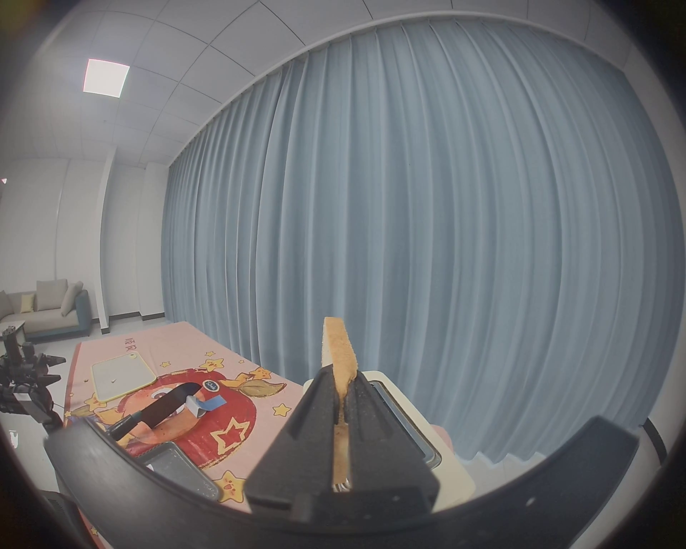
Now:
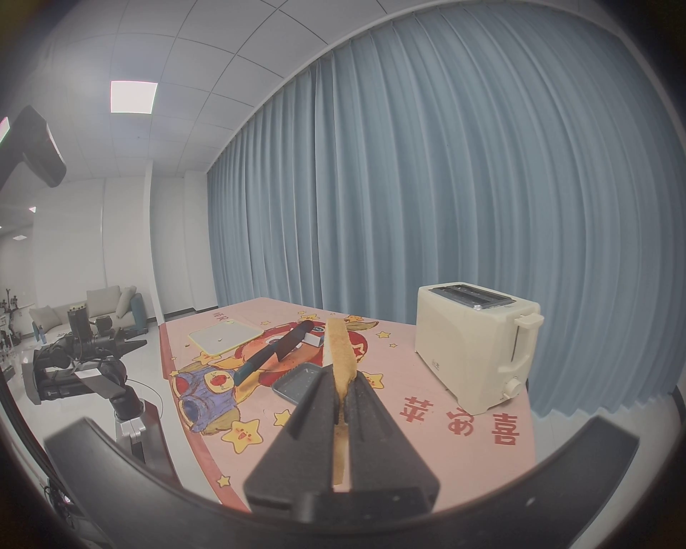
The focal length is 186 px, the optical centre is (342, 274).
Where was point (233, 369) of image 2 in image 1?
[110, 426]
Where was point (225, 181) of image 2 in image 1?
[182, 179]
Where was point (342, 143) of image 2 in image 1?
[294, 152]
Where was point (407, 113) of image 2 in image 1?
[369, 124]
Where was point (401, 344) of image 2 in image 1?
hidden
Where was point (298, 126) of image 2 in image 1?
[256, 128]
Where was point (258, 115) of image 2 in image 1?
[224, 112]
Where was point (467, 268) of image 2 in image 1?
[416, 309]
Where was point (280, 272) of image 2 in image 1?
[220, 288]
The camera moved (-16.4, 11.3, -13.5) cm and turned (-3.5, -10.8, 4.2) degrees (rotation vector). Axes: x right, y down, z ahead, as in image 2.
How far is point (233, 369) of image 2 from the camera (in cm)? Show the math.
Match in image 1: (110, 426)
Lens distortion: too large to triangulate
Estimated depth: about 37.0 cm
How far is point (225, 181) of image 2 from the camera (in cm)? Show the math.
Match in image 1: (182, 179)
Lens distortion: too large to triangulate
Estimated depth: about 246.3 cm
